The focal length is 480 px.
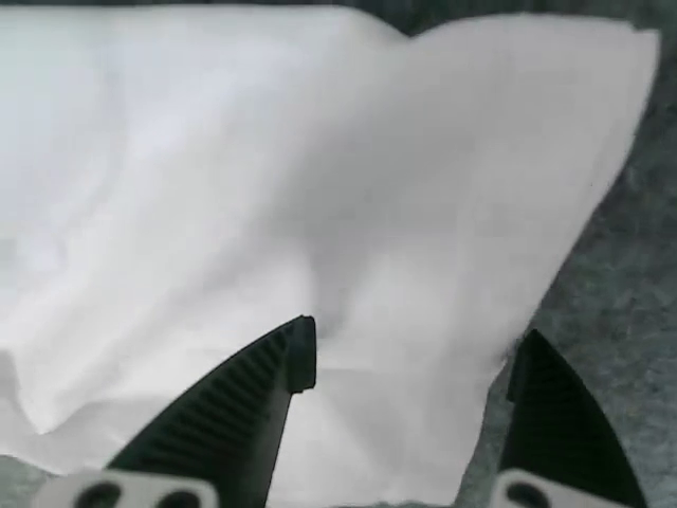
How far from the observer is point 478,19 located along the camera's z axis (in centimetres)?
9.2

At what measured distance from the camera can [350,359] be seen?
0.14 m

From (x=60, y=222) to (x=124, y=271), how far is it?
0.066 ft

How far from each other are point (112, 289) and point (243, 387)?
2.44 inches

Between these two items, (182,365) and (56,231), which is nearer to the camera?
(56,231)

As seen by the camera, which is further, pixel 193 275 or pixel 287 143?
pixel 193 275

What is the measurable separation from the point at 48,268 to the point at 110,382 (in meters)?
0.04

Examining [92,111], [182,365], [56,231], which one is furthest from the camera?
[182,365]

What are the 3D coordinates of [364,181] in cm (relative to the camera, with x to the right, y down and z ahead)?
(0.4, -1.7, 11.1)

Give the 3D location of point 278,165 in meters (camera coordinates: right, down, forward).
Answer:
(-0.016, -0.021, 0.112)

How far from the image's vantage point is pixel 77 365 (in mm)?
151

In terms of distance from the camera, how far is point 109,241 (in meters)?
0.13

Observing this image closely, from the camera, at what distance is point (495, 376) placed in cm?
14.0

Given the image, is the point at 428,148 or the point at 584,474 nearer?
the point at 584,474

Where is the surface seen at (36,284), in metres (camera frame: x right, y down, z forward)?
(-0.090, 0.009, 0.139)

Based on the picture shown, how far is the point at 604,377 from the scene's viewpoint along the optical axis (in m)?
0.14

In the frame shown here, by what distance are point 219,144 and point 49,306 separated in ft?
0.26

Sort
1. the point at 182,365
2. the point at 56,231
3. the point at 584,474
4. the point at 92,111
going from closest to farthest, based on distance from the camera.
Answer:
1. the point at 584,474
2. the point at 92,111
3. the point at 56,231
4. the point at 182,365

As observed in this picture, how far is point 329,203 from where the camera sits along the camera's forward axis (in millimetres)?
115

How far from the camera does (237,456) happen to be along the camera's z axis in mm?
85

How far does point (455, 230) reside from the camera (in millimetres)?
117

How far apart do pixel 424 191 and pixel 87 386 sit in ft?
0.41

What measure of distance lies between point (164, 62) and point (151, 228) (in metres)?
0.04
